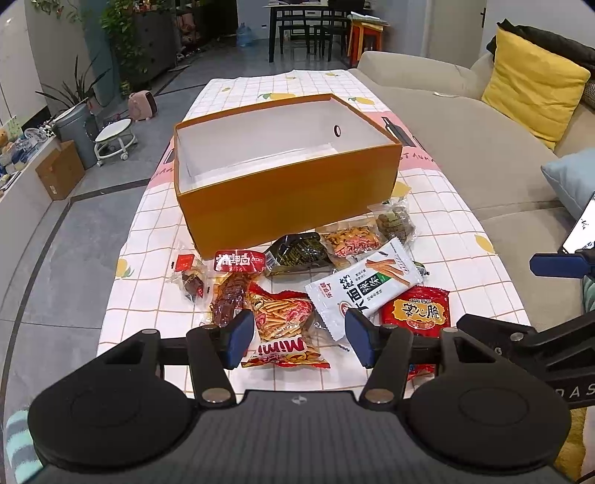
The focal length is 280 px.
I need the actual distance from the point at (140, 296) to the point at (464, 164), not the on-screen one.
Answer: 0.666 metres.
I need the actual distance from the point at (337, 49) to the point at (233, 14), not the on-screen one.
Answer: 2.348 metres.
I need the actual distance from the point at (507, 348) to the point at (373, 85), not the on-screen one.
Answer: 1.038 metres.
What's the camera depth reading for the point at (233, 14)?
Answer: 3.594 metres.
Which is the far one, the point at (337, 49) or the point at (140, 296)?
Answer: The point at (337, 49).
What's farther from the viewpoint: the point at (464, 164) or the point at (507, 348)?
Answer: The point at (464, 164).
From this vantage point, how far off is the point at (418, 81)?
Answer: 0.895 metres.
